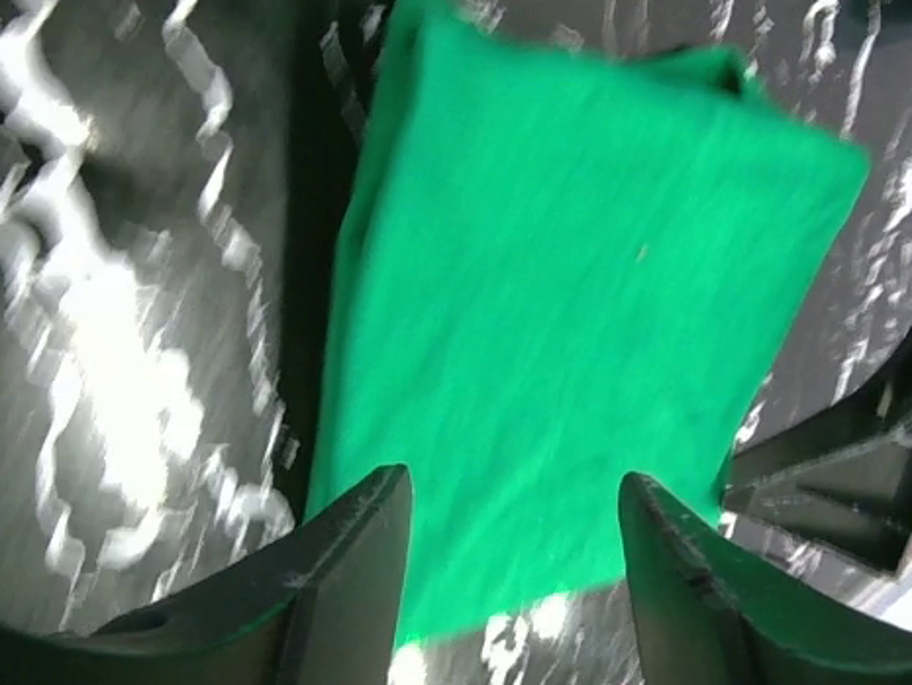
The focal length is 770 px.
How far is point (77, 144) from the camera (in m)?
0.168
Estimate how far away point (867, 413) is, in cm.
34.3
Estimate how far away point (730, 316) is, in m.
0.315
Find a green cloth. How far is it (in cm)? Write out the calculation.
Location: (585, 238)
Edges: (497, 612), (636, 63)
Span in pixels = √((636 - 497)² + (612 - 63)²) = 566 px
Real span ≈ 19.6 cm
Distance from the camera = focal length × real span / span in pixels = 770 × 19.6 / 566 = 26.7 cm
